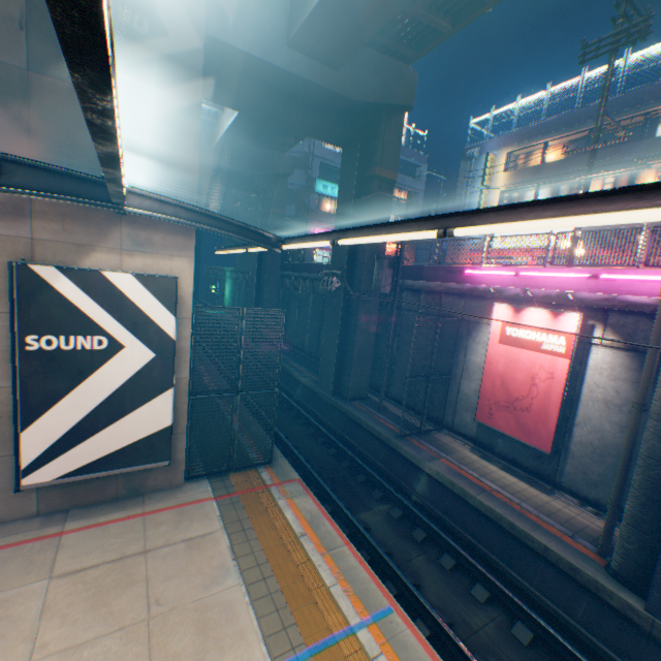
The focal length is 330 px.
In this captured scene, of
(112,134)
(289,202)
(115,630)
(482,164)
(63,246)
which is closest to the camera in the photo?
(112,134)

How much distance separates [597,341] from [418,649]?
29.6 feet

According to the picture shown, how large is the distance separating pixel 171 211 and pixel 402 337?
12534 mm

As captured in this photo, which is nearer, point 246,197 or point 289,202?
point 289,202

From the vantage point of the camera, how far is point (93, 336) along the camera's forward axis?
6566 millimetres

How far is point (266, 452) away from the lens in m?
11.0

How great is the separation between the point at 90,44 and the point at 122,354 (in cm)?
653

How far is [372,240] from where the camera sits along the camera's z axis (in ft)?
15.1

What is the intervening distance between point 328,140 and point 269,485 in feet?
49.2

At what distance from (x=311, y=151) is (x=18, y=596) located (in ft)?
114

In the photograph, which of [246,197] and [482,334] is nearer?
[482,334]

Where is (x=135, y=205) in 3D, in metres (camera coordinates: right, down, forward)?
(-3.53, -2.28, 5.99)

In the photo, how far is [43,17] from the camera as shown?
19.8ft

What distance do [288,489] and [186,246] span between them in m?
6.97

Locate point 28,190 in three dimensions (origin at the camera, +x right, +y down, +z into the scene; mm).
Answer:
(-4799, -2223, 5250)

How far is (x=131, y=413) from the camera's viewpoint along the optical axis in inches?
282

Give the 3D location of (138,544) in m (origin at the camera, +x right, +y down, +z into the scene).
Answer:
(-3.98, 4.45, 6.86)

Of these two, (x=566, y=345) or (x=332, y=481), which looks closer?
(x=566, y=345)

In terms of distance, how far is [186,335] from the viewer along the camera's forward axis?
8.25m

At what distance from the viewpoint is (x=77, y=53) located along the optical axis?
5.16 feet

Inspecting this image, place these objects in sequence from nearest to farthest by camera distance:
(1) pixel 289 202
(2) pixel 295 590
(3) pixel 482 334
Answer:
(2) pixel 295 590 → (3) pixel 482 334 → (1) pixel 289 202

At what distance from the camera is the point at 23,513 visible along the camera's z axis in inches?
284

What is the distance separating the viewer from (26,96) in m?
6.11
